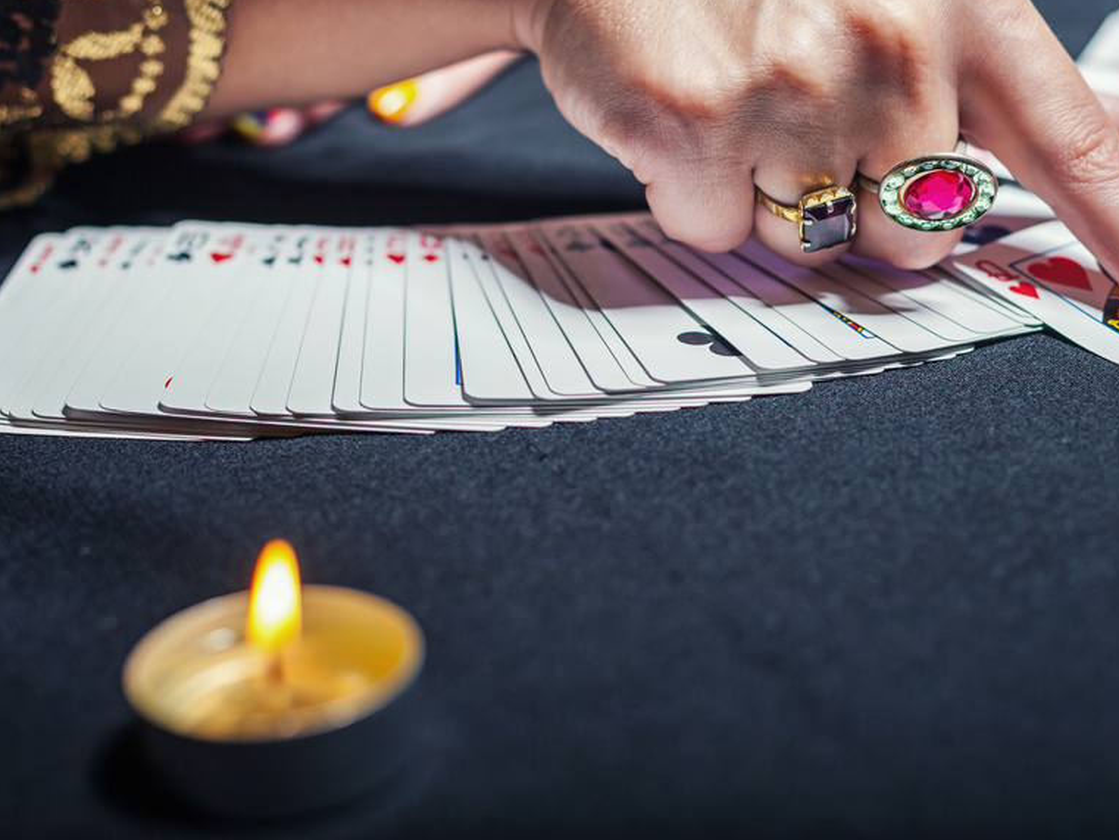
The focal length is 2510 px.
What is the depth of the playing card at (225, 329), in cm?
52.7
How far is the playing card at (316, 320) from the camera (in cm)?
52.2
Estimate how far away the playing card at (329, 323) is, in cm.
51.8
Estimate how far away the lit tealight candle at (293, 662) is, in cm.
42.0
